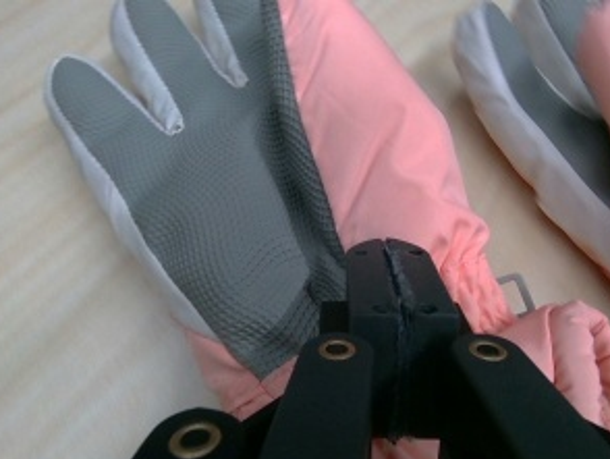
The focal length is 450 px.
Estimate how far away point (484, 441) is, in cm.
6.0
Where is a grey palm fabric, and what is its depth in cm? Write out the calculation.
Location: (200, 169)
Edge pixels: (107, 211), (309, 157)
Size in the image = sqrt((309 - 107)^2 + (211 - 157)^2) = 209 px
Actual size ≈ 6.3 cm
Distance = focal length * actual size / size in the image = 450 * 6.3 / 209 = 13.6 cm
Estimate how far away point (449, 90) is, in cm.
19.2
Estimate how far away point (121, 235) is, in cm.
13.7
